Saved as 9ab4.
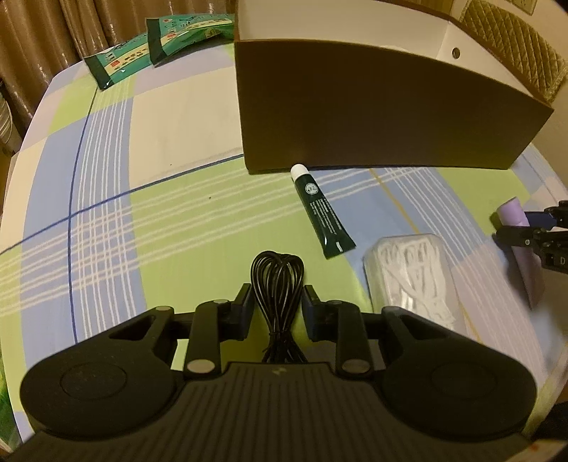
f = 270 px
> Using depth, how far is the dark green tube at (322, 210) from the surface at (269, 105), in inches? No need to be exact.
3
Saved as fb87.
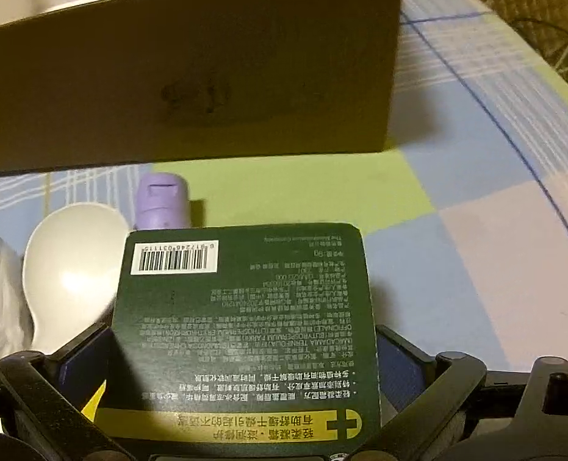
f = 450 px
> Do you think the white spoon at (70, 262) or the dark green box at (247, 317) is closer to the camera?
dark green box
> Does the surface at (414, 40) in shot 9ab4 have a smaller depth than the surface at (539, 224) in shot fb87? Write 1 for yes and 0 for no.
0
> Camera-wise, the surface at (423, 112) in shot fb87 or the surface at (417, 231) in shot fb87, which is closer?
surface at (417, 231) in shot fb87
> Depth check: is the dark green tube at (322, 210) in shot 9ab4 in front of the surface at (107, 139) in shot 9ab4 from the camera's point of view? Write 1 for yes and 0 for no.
1
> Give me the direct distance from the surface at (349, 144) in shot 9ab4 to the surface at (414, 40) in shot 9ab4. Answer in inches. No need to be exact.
12
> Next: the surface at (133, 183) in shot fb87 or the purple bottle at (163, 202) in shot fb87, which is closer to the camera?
purple bottle at (163, 202) in shot fb87
